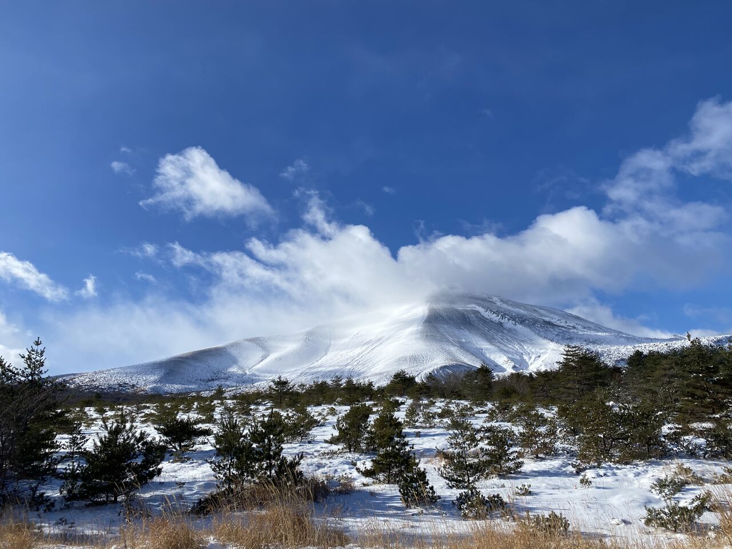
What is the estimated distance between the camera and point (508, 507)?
7199mm

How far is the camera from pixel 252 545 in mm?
4453

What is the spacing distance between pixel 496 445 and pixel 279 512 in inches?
343

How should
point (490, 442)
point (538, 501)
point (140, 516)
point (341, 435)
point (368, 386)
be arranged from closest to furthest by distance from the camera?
point (140, 516), point (538, 501), point (490, 442), point (341, 435), point (368, 386)

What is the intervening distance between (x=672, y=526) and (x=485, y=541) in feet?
13.8

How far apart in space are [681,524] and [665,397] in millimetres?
15204

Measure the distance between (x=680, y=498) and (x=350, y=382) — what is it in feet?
107

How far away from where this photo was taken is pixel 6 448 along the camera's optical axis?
322 inches

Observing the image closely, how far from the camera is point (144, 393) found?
6619 centimetres

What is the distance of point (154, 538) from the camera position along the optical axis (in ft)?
14.4

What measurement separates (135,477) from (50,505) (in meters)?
1.85

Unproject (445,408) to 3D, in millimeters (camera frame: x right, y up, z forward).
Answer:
(4947, -8341, 23672)

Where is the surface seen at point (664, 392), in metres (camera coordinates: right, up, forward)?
(14.51, -5.75, 18.44)

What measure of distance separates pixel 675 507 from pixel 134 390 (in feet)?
288

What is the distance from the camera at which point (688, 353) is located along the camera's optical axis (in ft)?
52.7

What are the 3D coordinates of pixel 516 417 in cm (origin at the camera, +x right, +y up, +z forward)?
(723, -684, 1817)

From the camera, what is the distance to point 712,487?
8648mm

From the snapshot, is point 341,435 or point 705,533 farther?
point 341,435

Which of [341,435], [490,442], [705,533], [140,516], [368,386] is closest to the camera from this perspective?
[705,533]

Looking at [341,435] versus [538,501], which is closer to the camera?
[538,501]

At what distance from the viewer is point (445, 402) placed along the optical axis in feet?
95.9

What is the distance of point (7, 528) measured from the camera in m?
5.24

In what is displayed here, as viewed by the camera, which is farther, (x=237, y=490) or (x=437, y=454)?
(x=437, y=454)
